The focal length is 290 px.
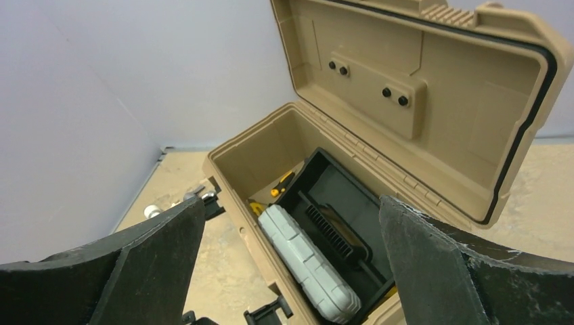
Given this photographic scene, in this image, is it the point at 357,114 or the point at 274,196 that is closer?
the point at 357,114

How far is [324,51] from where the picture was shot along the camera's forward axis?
1.677 ft

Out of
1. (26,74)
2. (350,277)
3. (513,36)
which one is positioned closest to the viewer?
(513,36)

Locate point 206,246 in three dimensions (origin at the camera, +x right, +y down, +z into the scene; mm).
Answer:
(-198, 183, 674)

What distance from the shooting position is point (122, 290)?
0.08 metres

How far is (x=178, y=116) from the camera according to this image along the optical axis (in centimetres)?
86.4

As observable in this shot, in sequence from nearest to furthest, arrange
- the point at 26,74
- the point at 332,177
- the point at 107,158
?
1. the point at 332,177
2. the point at 26,74
3. the point at 107,158

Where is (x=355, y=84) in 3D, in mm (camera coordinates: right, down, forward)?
(97, -126, 452)

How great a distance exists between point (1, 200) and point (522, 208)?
104.2cm

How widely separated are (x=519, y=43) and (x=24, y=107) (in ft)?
2.93

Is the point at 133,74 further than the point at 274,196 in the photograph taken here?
Yes

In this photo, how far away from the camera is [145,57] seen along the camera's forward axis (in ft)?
2.36

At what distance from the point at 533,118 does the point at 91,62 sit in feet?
3.10

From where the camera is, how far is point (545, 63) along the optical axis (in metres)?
0.20

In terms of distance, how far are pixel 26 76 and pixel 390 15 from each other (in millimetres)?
795

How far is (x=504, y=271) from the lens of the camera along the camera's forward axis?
0.06 meters

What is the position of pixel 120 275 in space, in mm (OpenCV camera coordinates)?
(-45, 29, 77)

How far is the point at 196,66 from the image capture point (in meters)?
0.70

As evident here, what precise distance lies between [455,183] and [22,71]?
897 mm

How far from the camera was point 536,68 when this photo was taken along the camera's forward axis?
0.761 ft

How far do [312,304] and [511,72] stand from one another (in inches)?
14.13

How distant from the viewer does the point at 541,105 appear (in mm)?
220

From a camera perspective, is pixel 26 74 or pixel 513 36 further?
pixel 26 74
